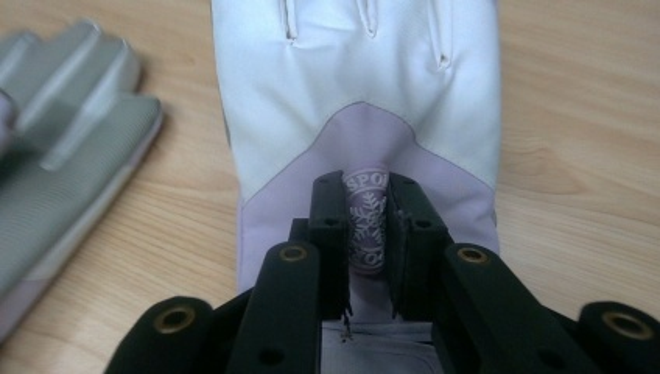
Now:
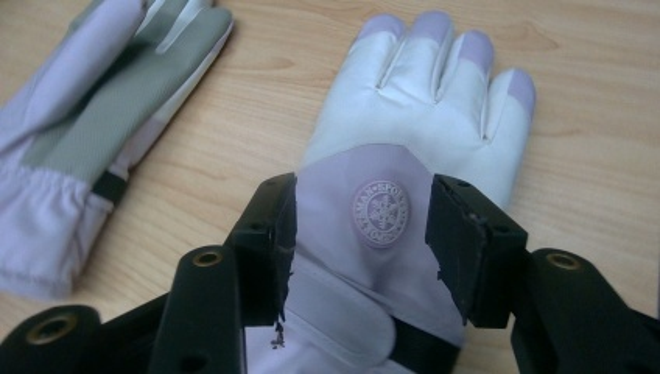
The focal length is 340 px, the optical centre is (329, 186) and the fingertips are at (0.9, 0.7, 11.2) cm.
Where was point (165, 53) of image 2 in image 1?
[56, 171]
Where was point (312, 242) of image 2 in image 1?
out of view
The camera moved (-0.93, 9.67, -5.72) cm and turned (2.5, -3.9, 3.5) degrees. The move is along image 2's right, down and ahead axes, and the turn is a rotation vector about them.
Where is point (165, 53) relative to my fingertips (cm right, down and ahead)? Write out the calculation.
Match in image 1: (56, 171)
Lens distortion: small
Without the rotation = (56, 171) rotated by (-2.5, 3.9, -3.5) degrees = (92, 201)
Shift in y = 201 - 53 = 148 px
Pixels from centre = 201 - 186 = 15 px
Depth = (focal length * move down - pixels from centre * move ahead) / shift = (340 * 9.67 - 15 * (-5.72)) / 148 = (3287.8 - (-85.8)) / 148 = 3373.6 / 148 = 22.8 cm
Right of the camera = (x - centre x) * depth / focal length = (165 - 329) * 22.8 / 340 = -11.0 cm
Down from the camera = (y - centre y) * depth / focal length = (53 - 186) * 22.8 / 340 = -8.9 cm
From the fingertips = (right, down, depth) - fingertips = (-11.0, -8.9, 22.8) - (0.9, 0.7, 11.2) = (-11.9, -9.6, 11.6) cm
Would the fingertips close on that exact spot? no
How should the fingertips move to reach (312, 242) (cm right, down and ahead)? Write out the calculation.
Match in image 1: out of view, so can't triangulate
Depth: about 14.2 cm
Right of the camera = (x - centre x) * depth / focal length = (312 - 329) * 14.2 / 340 = -0.7 cm
Down from the camera = (y - centre y) * depth / focal length = (242 - 186) * 14.2 / 340 = 2.3 cm
From the fingertips = (right, down, depth) - fingertips = (-0.7, 2.3, 14.2) - (0.9, 0.7, 11.2) = (-1.6, 1.6, 3.0) cm
Would the fingertips close on that exact spot? no
